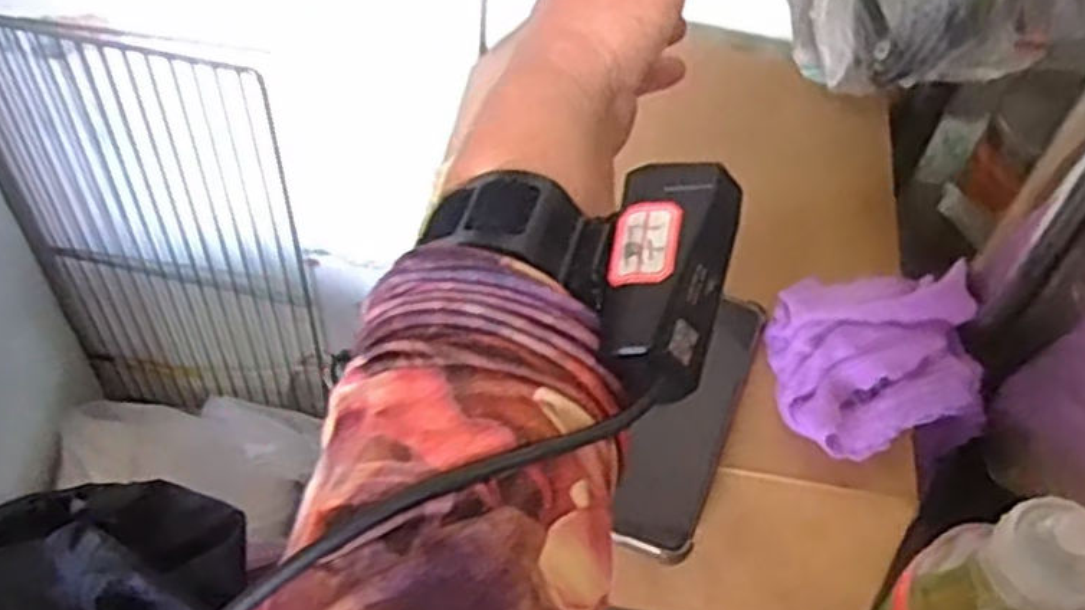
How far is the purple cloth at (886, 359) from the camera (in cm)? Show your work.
Edge pixels: (769, 365), (981, 366)
Real size: about 11.3 cm
Size in the image = sqrt((981 - 769)^2 + (366 - 365)^2) = 212 px
Focal length: about 970 px
Distance = focal length * real size / size in the image = 970 * 11.3 / 212 = 51.7 cm
